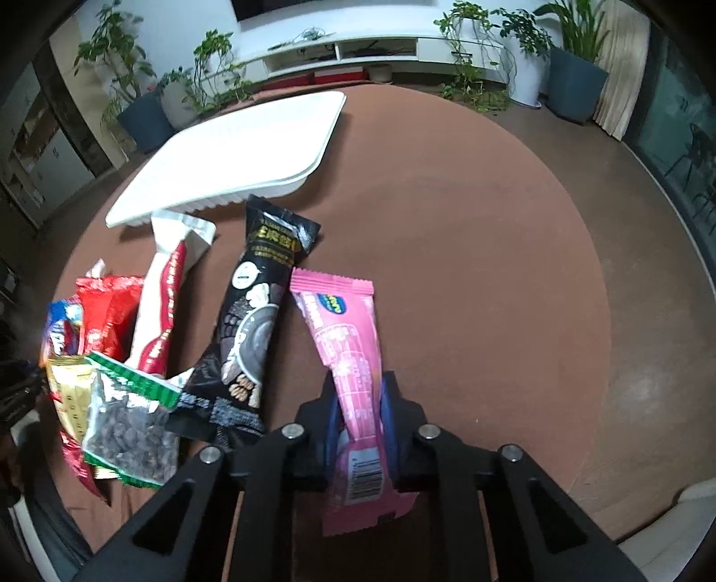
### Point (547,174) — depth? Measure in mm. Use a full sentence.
The distance between the lens and point (547,174) is 202mm.

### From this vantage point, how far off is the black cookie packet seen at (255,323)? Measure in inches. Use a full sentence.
Looking through the camera, the black cookie packet seen at (255,323) is about 5.5in away.

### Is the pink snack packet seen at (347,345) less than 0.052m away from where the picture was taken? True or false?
False

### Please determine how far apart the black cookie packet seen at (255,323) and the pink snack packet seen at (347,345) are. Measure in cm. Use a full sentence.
The direct distance between the black cookie packet seen at (255,323) and the pink snack packet seen at (347,345) works out to 5.6cm.

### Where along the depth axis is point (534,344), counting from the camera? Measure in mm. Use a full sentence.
The camera is separated from point (534,344) by 139mm.

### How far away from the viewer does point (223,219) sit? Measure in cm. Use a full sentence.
Point (223,219) sits 21.5cm from the camera.

